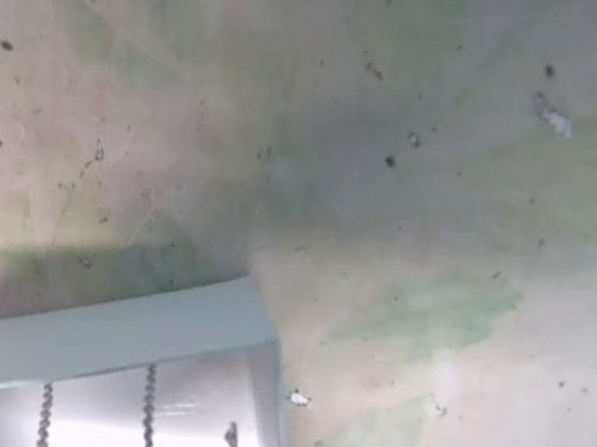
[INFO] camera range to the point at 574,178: 6.3 in
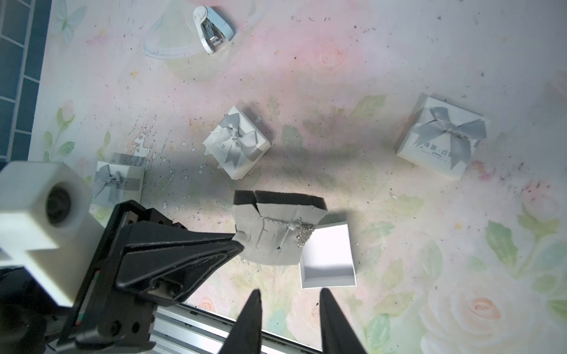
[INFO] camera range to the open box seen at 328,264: 11.2 in
